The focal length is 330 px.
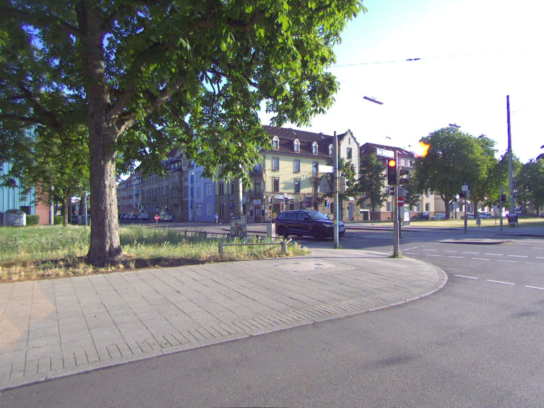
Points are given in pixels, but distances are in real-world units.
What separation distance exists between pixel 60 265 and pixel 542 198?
100710 mm

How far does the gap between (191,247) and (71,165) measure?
594 centimetres

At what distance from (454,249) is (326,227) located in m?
6.85

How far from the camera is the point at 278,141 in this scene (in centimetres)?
5861

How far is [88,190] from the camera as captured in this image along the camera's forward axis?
7.42 metres

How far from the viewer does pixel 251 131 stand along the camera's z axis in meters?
10.3

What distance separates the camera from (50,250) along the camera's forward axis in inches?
354

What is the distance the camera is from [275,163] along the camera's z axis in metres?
57.4

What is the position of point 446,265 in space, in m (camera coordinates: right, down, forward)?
(4.73, 1.60, 9.32)

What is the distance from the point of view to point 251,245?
447 inches

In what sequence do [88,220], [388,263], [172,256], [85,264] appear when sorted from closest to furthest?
1. [85,264]
2. [88,220]
3. [172,256]
4. [388,263]

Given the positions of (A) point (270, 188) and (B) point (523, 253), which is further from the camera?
(A) point (270, 188)

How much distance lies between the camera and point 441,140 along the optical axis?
59813mm

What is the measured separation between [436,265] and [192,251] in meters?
6.59

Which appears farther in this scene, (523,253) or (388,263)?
(523,253)

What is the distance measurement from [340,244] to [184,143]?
763cm

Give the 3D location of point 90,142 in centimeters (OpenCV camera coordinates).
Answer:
(-413, -135, 742)

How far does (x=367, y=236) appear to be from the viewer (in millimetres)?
18140

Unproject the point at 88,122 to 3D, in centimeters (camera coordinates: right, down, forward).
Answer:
(-416, -177, 739)

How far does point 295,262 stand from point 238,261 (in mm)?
1454

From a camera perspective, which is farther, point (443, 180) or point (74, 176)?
point (443, 180)

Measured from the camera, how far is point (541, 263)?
9.58 metres

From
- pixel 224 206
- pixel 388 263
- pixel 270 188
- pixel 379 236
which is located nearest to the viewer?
pixel 388 263
